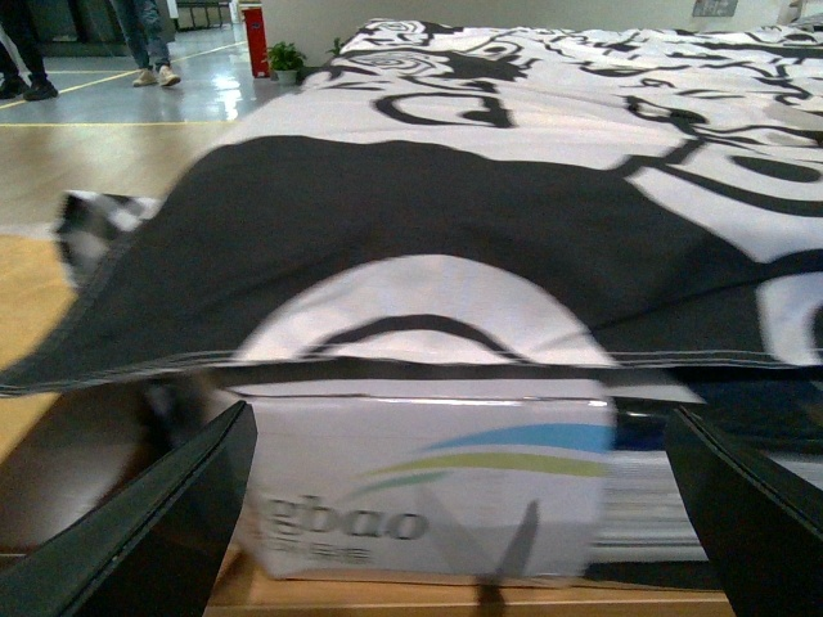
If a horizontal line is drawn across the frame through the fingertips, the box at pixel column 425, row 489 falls below it.
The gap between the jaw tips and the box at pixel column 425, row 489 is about 10.9 centimetres.
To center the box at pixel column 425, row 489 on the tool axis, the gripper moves 0.3 centimetres to the left and 9.0 centimetres down.
